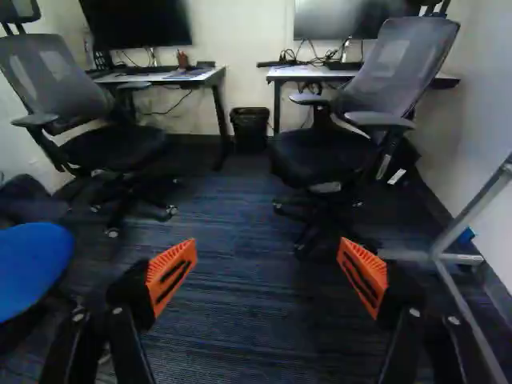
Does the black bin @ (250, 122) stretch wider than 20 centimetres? yes
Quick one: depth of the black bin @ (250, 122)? 69.2 inches from the camera.
